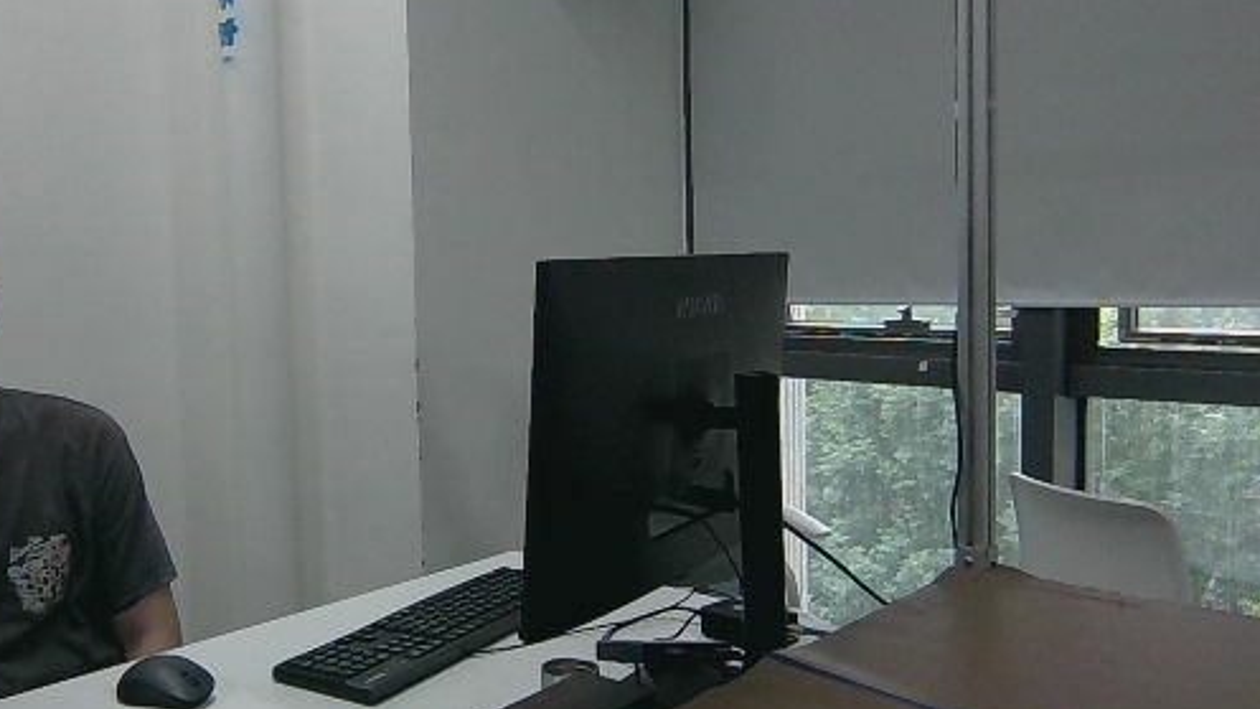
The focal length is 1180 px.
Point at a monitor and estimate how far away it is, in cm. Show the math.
Pixel: (651, 344)
Endpoints: (653, 587), (655, 257)
Apparent span = sqrt((655 - 653)^2 + (587 - 257)^2) = 330 px
Physical span ≈ 31.6 cm
Distance = focal length * physical span / apparent span = 1180 * 31.6 / 330 = 113.0 cm
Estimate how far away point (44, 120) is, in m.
2.336
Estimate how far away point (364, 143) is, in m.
2.349
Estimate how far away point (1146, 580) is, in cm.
181.5
